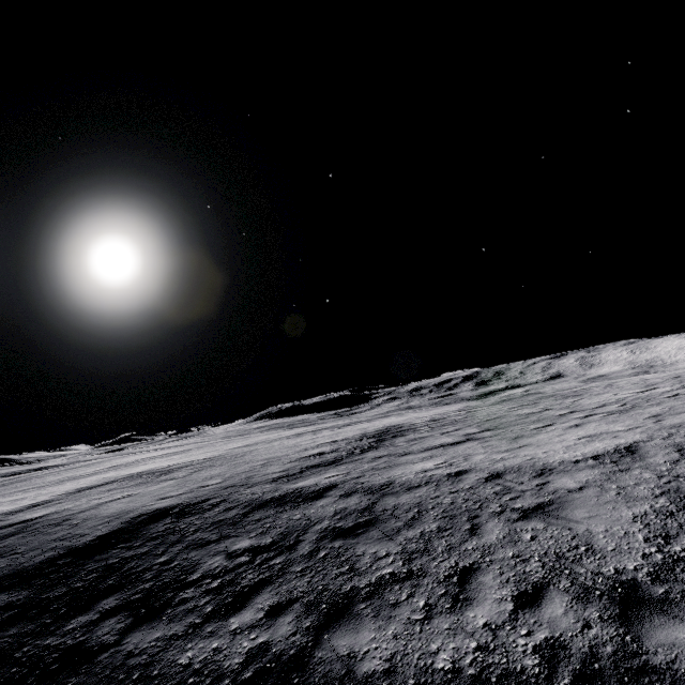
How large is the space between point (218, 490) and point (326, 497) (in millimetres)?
5935

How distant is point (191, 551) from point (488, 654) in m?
7.76

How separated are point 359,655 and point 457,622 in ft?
4.73

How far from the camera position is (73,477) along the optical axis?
112ft

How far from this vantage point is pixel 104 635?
21.8 feet

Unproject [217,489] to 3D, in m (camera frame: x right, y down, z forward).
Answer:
(-5.14, 6.07, 14.12)

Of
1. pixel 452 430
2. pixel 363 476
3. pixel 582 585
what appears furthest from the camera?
pixel 452 430

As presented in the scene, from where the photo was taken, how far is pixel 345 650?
193 inches

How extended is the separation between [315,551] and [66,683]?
4.53 metres

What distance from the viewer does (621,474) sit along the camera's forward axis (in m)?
7.39

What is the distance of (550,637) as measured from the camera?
4227 mm

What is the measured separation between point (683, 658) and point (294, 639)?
4825 mm

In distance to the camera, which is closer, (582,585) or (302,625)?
(582,585)

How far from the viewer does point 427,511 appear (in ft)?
26.5

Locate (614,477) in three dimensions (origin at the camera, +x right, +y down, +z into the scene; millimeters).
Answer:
(5834, 2900, 7336)

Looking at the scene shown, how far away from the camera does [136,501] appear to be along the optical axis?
14984mm

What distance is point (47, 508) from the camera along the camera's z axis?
17469 millimetres

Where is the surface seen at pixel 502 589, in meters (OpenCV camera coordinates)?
(2.42, 3.73, 5.18)

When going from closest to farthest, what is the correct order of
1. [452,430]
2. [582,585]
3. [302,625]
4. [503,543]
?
[582,585] < [302,625] < [503,543] < [452,430]

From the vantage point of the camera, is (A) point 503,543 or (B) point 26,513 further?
(B) point 26,513

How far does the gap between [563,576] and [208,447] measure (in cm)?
4167

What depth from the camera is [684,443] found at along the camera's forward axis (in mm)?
8000

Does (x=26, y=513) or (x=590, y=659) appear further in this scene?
(x=26, y=513)
